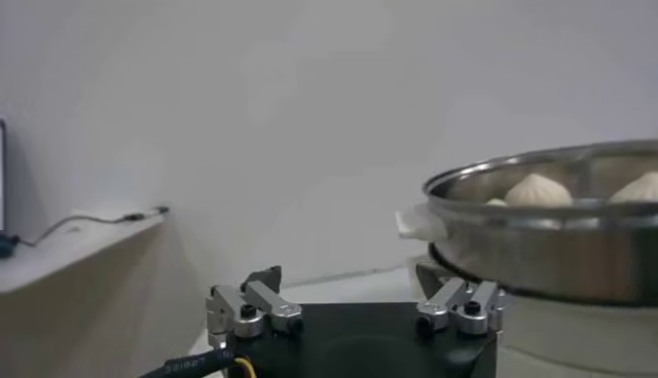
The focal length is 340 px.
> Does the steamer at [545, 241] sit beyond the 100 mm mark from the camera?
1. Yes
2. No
1
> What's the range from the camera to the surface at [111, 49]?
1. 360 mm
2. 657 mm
2
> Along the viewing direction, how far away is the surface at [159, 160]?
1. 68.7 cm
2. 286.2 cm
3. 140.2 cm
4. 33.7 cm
1
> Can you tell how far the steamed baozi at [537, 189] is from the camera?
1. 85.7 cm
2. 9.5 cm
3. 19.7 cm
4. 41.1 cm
4
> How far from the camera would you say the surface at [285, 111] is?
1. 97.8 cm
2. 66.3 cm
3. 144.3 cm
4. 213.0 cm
2
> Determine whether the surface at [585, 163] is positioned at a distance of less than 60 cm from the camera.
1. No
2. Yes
2
